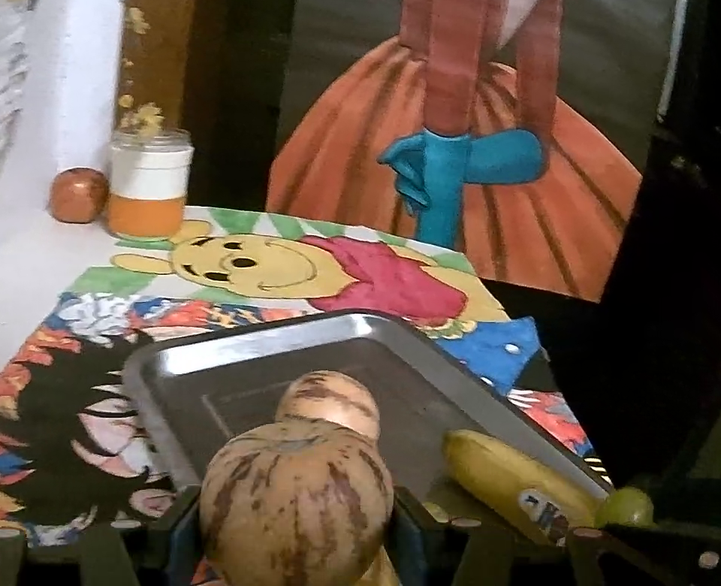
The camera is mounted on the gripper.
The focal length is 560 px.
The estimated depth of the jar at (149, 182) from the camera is 49.8 cm.
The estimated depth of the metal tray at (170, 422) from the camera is 27.7 cm.
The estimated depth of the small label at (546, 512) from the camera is 23.1 cm.
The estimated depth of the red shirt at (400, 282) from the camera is 53.3 cm.
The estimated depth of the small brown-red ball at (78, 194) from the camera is 51.8 cm.
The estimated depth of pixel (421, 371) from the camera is 36.8 cm.
